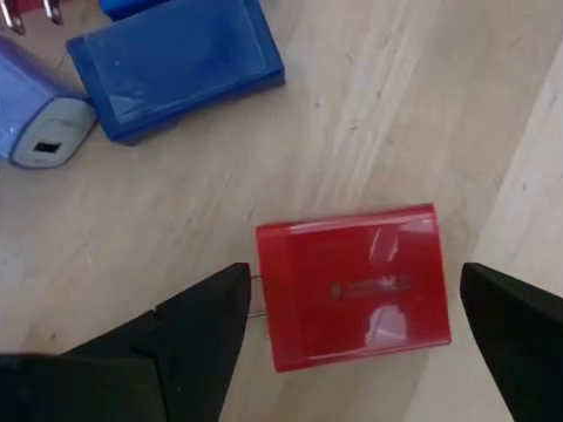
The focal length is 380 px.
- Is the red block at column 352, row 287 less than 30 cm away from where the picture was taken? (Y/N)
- Y.
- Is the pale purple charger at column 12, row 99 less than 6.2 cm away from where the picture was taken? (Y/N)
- N.
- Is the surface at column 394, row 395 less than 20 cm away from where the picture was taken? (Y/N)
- Y.
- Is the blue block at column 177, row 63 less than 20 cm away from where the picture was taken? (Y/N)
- Y.
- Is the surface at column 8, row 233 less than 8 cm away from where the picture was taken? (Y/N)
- N.
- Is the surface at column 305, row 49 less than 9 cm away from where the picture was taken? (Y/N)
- N.
